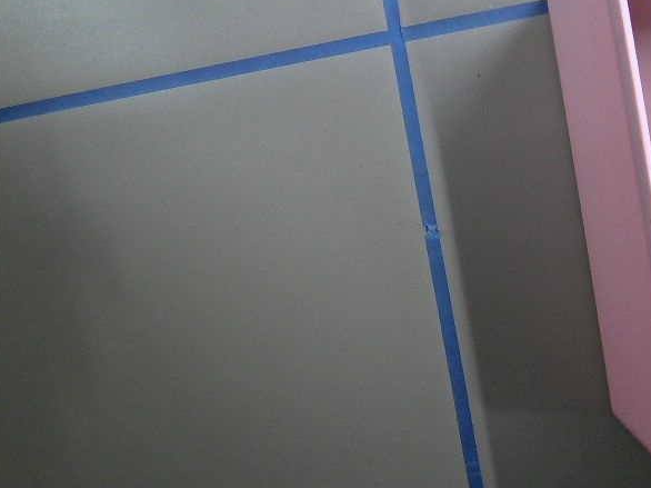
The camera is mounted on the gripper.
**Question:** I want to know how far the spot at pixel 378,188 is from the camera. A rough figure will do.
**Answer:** 36 centimetres or so.

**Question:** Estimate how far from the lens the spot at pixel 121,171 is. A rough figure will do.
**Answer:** Estimated at 37 centimetres.

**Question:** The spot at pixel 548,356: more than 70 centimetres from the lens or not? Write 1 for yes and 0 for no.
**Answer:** 0

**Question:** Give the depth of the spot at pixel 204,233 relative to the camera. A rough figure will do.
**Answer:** 37 centimetres or so.

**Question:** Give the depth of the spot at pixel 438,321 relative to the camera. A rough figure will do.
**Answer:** Maybe 36 centimetres.

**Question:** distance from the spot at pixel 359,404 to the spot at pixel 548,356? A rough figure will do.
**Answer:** ~13 centimetres

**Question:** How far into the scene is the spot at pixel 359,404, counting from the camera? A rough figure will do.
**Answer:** Somewhere near 36 centimetres.

